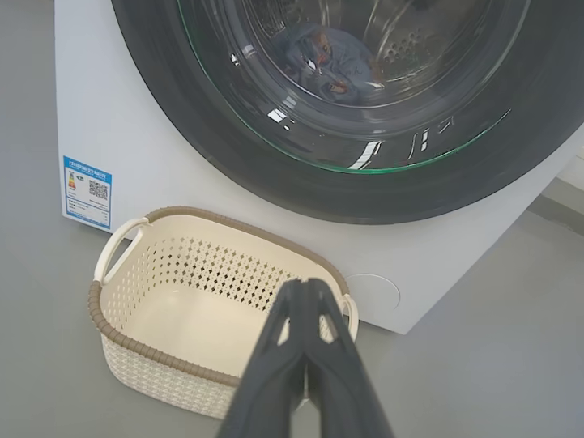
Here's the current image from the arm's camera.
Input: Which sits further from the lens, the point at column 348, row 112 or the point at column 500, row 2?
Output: the point at column 348, row 112
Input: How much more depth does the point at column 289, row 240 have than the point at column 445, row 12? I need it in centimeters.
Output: around 16.5 centimetres
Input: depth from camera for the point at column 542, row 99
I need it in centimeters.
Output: around 35.7 centimetres
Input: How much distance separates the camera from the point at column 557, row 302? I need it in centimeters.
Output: around 93.5 centimetres
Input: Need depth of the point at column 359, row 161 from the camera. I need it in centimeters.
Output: around 44.0 centimetres
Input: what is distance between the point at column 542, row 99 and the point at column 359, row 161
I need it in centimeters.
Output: around 18.6 centimetres
